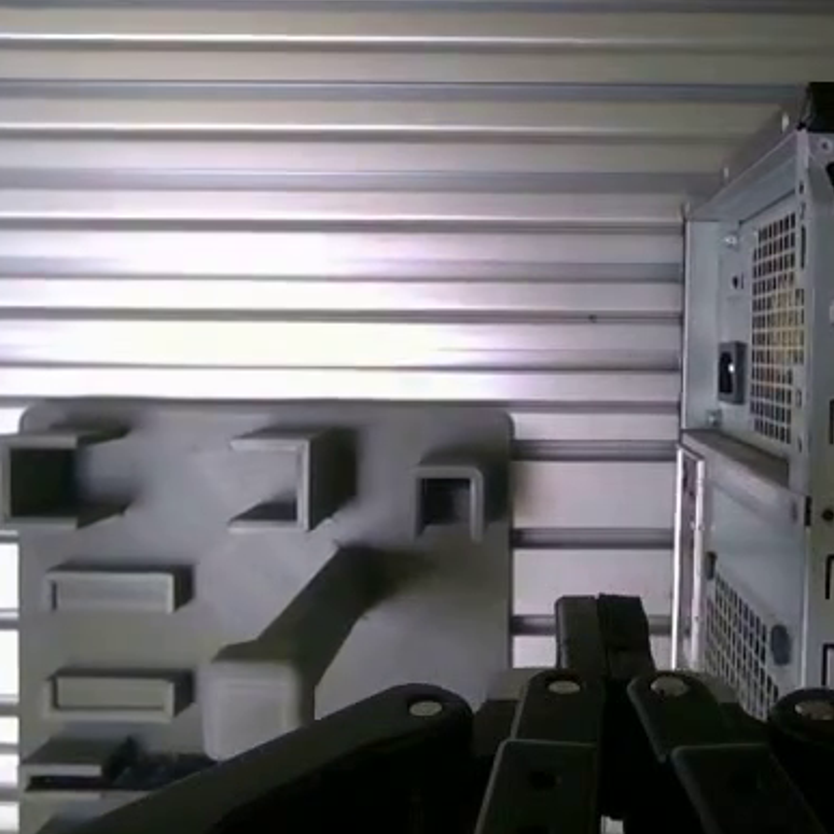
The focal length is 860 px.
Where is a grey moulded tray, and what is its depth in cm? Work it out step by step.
Pixel: (242, 567)
Endpoints: (20, 622), (510, 583)
Apparent size = sqrt((510 - 20)^2 + (622 - 583)^2) = 492 px
Physical size: about 21.8 cm
Distance = focal length * physical size / apparent size = 860 * 21.8 / 492 = 38.1 cm
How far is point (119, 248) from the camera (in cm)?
37.7
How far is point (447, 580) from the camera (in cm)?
37.5
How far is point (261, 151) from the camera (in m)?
0.375
